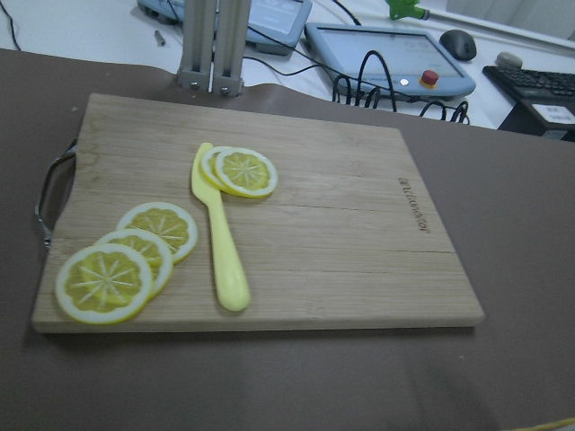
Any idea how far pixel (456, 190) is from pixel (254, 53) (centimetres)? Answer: 42.0 cm.
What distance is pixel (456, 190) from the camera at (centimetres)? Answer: 42.8 cm.
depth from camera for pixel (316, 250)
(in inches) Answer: 13.0 in.
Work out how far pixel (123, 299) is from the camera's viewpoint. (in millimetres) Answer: 269 mm.
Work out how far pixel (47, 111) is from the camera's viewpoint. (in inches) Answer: 14.9 in.
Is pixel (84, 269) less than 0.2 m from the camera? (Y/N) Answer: N.
